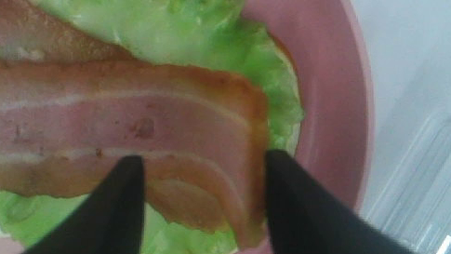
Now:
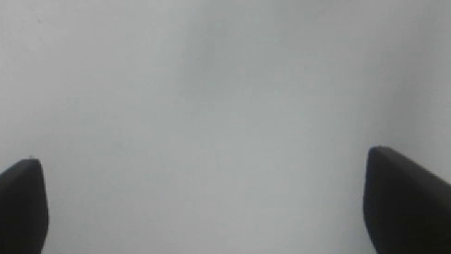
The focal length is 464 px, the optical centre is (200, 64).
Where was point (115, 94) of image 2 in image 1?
out of view
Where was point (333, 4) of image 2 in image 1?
out of view
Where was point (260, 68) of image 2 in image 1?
out of view
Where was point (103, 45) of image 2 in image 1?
out of view
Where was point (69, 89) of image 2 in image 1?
out of view
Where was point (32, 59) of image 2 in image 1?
out of view
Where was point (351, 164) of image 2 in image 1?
out of view
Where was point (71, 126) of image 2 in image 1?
out of view
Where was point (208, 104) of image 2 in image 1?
out of view
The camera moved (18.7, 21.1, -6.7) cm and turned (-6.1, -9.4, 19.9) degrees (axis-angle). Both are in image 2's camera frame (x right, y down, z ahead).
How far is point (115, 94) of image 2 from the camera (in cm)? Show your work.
Match in image 1: out of view, so can't triangulate
Depth ≈ 31.1 cm
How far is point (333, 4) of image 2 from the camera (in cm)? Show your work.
Match in image 1: out of view, so can't triangulate
Depth ≈ 31.4 cm
